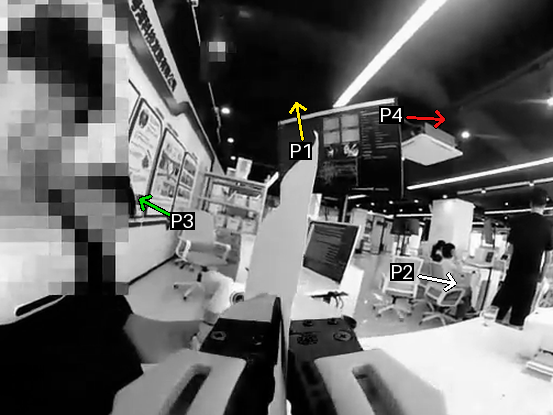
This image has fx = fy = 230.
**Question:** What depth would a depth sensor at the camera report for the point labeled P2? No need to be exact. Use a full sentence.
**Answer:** The distance between the lens and the point labeled P2 is 2.2 m.

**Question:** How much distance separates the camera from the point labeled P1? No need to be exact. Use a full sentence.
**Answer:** The range from the camera to the point labeled P1 is 3.2 m.

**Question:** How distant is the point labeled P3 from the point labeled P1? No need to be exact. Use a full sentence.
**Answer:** The point labeled P1 and the point labeled P3 are 2.5 m apart.

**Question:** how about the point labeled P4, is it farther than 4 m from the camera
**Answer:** No.

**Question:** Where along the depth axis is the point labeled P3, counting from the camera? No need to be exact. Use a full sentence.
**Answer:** From the viewpoint of this photo, the point labeled P3 is 2.2 m away.

